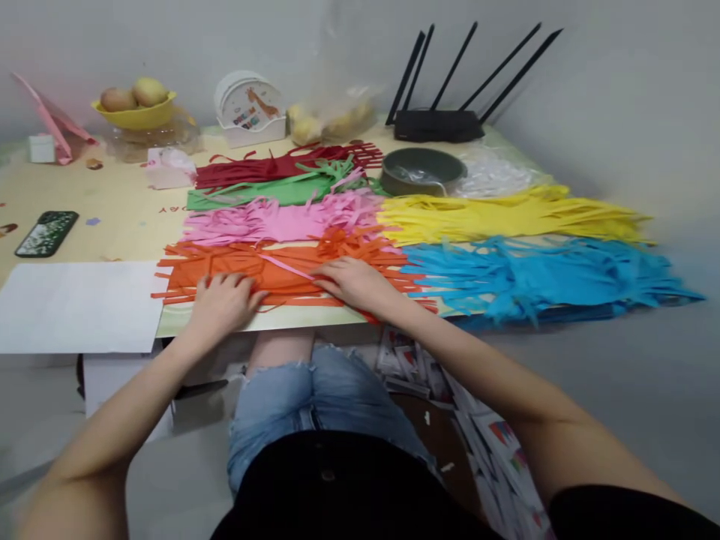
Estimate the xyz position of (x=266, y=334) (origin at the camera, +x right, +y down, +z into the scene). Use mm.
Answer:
(-195, 189, 491)

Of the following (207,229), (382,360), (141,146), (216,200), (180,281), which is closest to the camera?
(180,281)

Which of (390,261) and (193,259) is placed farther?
(390,261)

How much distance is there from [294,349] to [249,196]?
447 mm

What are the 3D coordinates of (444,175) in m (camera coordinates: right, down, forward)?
(0.180, -0.288, 0.643)

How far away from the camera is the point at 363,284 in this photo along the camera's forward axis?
342 millimetres

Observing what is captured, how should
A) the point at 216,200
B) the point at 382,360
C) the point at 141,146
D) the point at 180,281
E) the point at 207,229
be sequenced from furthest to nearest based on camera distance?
the point at 382,360 > the point at 141,146 > the point at 216,200 > the point at 207,229 > the point at 180,281

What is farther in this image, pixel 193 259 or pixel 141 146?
pixel 141 146

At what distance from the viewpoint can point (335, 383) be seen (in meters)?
0.476

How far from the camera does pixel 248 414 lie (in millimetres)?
394

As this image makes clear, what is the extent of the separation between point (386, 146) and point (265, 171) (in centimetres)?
34.3

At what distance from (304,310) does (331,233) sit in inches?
7.48

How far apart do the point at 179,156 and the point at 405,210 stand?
1.796 ft

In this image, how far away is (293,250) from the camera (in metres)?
0.424

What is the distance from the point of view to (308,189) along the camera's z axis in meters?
0.533

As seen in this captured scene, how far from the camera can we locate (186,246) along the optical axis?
37.6 centimetres

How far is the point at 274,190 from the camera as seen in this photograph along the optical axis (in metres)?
0.510

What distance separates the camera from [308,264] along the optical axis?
1.363ft

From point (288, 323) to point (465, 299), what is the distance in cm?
29.3

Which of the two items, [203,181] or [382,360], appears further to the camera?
[382,360]

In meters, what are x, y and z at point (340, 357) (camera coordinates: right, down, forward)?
(-0.041, 0.256, 0.542)

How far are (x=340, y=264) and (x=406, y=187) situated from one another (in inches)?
12.92

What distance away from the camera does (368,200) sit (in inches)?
20.86
